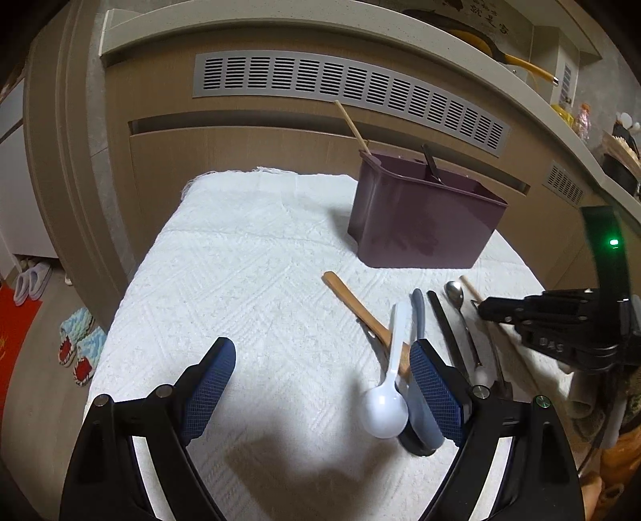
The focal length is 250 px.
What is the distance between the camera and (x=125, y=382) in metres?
0.123

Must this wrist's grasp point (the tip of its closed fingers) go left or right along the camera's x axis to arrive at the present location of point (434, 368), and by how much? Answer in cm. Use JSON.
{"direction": "right", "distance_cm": 4.5}

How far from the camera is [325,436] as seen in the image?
132 mm

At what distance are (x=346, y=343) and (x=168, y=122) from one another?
445 millimetres

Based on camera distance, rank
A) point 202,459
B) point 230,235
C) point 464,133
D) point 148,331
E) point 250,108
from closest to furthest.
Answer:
1. point 202,459
2. point 148,331
3. point 230,235
4. point 250,108
5. point 464,133

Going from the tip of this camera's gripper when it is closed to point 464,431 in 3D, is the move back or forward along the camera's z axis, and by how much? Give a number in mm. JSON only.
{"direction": "back", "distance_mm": 75}

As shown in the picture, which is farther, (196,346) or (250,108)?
(250,108)

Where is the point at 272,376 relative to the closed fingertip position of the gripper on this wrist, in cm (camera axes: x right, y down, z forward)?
(-3.4, 3.9, 2.8)

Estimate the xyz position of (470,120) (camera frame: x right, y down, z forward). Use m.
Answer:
(0.279, -0.282, 0.333)

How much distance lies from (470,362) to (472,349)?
1.6 cm

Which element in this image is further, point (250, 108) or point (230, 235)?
point (250, 108)

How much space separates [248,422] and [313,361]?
66mm

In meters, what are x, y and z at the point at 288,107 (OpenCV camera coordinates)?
(-0.052, -0.257, 0.324)

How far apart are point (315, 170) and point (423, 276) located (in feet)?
0.854

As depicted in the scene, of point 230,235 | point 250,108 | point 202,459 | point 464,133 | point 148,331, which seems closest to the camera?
point 202,459

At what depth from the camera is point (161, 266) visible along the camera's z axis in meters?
0.211

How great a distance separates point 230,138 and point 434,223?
340mm

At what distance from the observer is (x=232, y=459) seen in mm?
109

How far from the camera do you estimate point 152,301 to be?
0.595 ft

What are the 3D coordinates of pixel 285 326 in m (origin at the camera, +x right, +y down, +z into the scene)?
(-0.029, 0.044, 0.192)

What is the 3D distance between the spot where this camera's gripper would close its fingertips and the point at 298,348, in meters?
0.056

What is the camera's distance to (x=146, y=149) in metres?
0.328

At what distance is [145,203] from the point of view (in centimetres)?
39.9

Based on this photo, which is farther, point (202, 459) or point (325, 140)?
point (325, 140)

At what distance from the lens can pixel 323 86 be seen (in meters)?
0.303

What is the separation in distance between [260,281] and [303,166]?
0.260 m

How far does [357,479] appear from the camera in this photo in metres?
0.111
